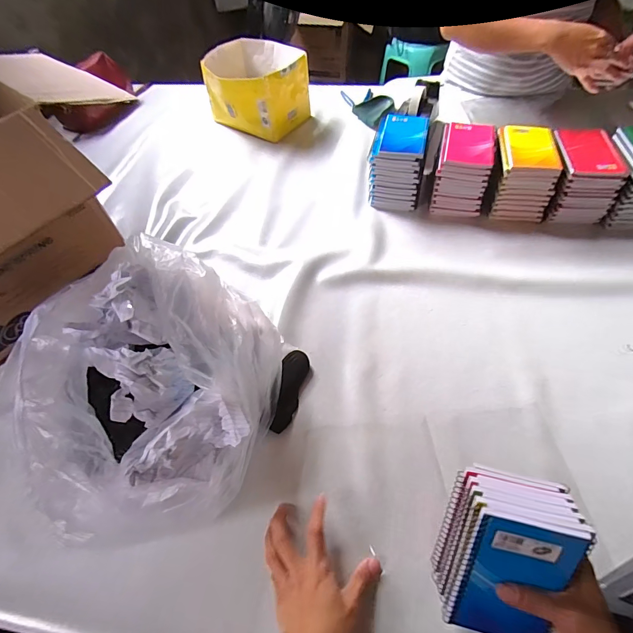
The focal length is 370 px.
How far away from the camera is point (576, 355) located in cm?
54.7

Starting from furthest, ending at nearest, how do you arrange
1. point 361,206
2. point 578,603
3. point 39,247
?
1. point 361,206
2. point 39,247
3. point 578,603

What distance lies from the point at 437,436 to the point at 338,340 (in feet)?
0.652

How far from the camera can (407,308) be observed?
2.029 ft

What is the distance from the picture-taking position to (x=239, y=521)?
44.9 cm

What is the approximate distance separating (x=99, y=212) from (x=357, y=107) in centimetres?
66.0

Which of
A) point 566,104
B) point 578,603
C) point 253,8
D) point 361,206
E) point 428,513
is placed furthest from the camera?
point 253,8

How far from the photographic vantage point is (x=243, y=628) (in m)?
0.394

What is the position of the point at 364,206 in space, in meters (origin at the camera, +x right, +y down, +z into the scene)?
(0.097, -0.223, 0.755)

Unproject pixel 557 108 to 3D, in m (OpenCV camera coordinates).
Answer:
(0.597, -0.514, 0.926)

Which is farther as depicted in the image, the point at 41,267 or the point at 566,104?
the point at 566,104

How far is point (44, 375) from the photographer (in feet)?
1.358

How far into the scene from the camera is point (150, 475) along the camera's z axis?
406 millimetres

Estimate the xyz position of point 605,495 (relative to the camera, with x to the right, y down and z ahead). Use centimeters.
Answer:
(34.2, 21.1, 44.3)

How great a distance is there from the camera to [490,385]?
1.736 feet

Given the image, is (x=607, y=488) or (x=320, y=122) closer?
(x=607, y=488)

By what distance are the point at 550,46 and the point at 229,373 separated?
0.856 m

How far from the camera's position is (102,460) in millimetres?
399

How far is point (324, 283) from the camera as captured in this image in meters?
0.653

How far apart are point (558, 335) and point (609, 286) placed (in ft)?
0.497

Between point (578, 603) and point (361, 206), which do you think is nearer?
point (578, 603)

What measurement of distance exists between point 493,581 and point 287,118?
0.907 meters

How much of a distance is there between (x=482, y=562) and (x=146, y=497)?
30.7cm
